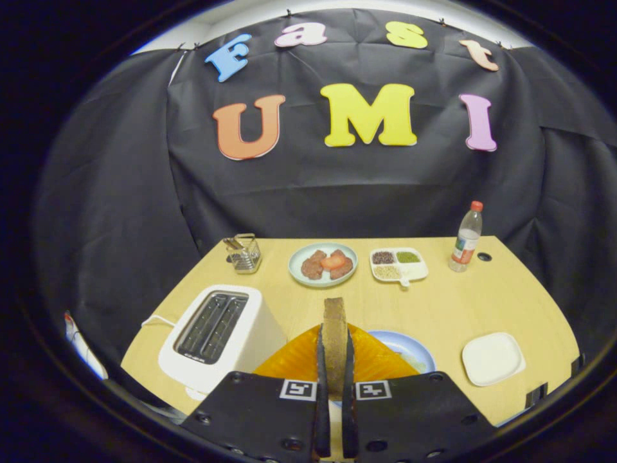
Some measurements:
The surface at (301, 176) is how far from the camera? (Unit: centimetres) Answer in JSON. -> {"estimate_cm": 79.5}
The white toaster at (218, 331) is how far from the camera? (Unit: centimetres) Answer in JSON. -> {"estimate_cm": 21.3}
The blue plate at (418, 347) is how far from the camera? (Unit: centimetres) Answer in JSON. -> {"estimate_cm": 26.6}
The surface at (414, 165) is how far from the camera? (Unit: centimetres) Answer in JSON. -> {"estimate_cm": 69.6}
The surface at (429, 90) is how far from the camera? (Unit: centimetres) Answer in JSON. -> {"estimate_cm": 52.5}
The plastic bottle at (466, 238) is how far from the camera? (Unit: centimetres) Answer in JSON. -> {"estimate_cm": 42.9}
